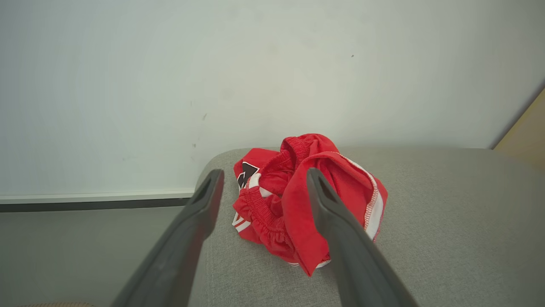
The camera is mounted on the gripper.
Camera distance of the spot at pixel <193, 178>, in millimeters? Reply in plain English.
The range from the camera to the spot at pixel <193, 178> is 655 mm.
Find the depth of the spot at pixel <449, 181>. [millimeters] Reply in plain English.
The picture puts the spot at pixel <449, 181> at a depth of 447 mm.
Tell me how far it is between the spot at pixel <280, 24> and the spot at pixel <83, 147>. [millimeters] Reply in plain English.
The distance of the spot at pixel <280, 24> from the spot at pixel <83, 147> is about 594 mm.
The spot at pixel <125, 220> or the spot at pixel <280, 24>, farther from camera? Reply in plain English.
Of the spot at pixel <125, 220> and the spot at pixel <280, 24>, the more distant from the viewpoint is the spot at pixel <125, 220>.
